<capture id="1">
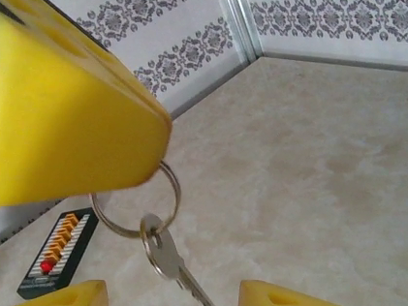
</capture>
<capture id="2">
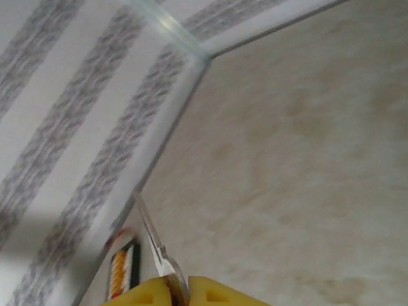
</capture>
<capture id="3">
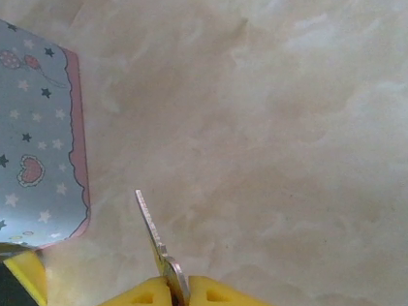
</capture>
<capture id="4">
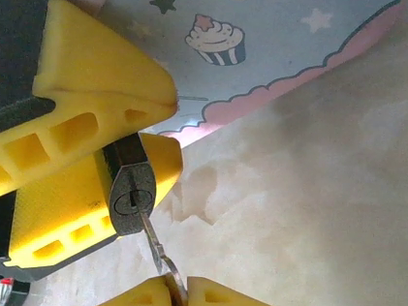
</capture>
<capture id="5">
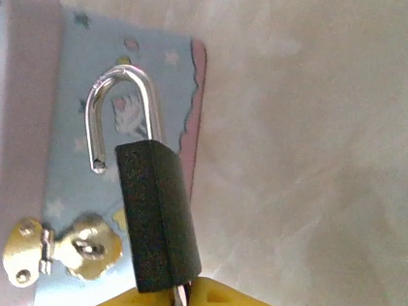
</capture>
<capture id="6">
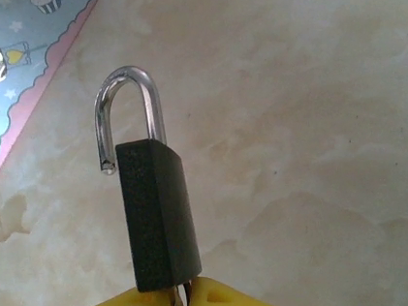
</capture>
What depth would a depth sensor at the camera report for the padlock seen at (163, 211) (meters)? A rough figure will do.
Roughly 0.07 meters.

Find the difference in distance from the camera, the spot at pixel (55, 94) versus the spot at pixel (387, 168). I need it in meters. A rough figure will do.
Approximately 0.10 meters.

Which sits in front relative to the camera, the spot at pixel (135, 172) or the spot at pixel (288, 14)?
The spot at pixel (135, 172) is closest.

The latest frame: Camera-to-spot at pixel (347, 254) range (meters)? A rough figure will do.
Approximately 0.13 meters.

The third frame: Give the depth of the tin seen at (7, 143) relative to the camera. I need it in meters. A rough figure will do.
Roughly 0.18 meters from the viewpoint.

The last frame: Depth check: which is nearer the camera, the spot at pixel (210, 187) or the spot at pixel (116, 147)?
That would be the spot at pixel (116, 147).

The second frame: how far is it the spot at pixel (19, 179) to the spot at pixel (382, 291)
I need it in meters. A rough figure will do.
approx 0.65 meters

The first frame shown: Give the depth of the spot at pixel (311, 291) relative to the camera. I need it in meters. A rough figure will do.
Roughly 0.35 meters.

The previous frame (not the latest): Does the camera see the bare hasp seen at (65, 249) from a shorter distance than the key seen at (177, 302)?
no

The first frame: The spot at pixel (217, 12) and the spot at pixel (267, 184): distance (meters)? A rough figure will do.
Looks like 0.45 meters.

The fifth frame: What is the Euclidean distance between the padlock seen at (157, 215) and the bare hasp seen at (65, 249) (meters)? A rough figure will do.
My estimate is 0.07 meters.

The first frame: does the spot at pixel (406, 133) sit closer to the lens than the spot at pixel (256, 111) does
yes

